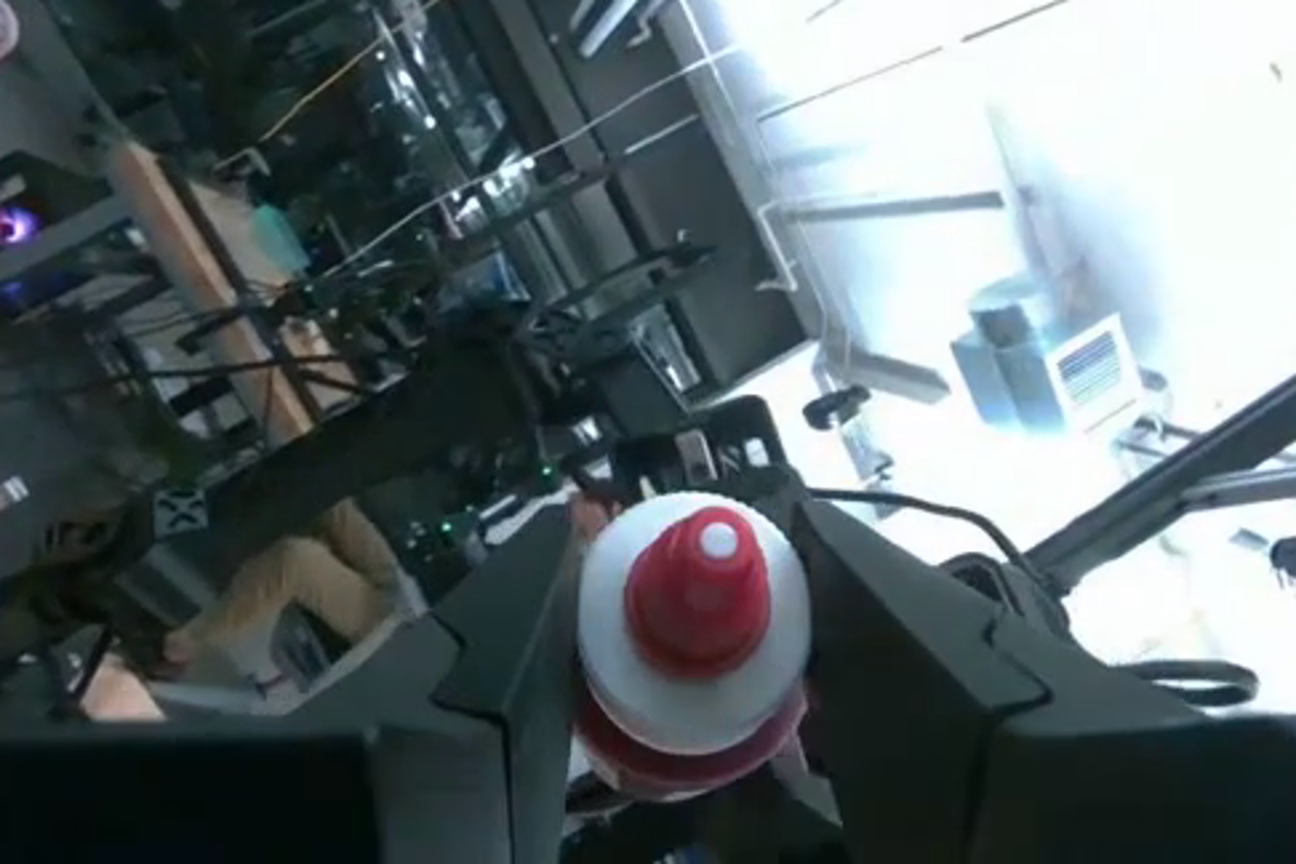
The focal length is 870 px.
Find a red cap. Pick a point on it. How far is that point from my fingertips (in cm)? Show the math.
Where the fingertips would meet: pixel (693, 544), depth ≈ 11.0 cm
Red cap: pixel (700, 572), depth ≈ 8.7 cm
Ahead = object depth − fingertip depth = 8.7 − 11.0 = -2.3 cm
Right of the fingertips ≈ -0.1 cm
Down from the fingertips ≈ -0.1 cm
Total distance = √(ahead² + right² + down²) = √((-2.3)² + (-0.1)² + (-0.1)²) = 2.3 cm
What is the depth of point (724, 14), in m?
4.169
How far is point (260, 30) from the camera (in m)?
4.166
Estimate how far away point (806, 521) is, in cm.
9.9
